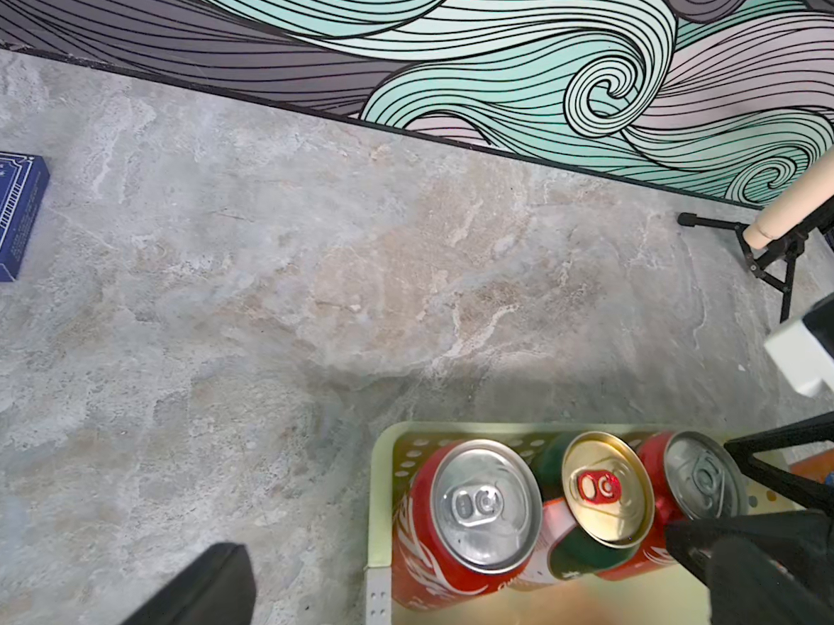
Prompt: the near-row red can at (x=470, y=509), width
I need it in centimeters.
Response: Approximately 6.7 centimeters.

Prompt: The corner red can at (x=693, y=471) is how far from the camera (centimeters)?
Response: Looks like 26.4 centimeters.

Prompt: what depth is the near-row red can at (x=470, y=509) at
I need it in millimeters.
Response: 212 millimeters from the camera.

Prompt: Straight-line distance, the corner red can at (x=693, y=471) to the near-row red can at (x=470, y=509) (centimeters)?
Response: Somewhere around 13.3 centimeters.

